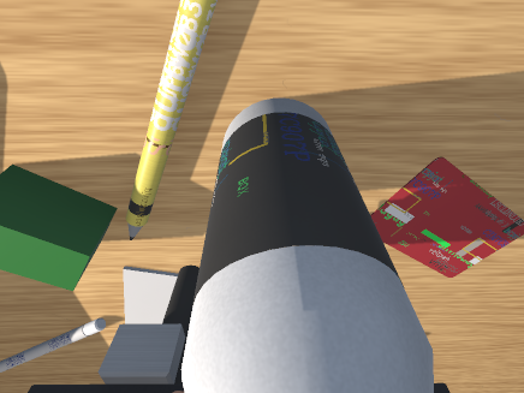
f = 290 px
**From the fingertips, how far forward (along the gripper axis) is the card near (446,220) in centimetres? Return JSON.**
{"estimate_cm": 3.0}

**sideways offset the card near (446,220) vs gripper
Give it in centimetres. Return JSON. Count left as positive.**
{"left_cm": -10.7}

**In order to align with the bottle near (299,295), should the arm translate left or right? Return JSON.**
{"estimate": "right"}

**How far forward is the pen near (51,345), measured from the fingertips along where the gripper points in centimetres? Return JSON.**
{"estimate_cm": 2.2}

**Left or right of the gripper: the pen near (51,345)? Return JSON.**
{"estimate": "left"}

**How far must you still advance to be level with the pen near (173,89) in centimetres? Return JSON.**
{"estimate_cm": 1.1}

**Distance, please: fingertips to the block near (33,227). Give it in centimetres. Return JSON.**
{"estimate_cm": 9.2}

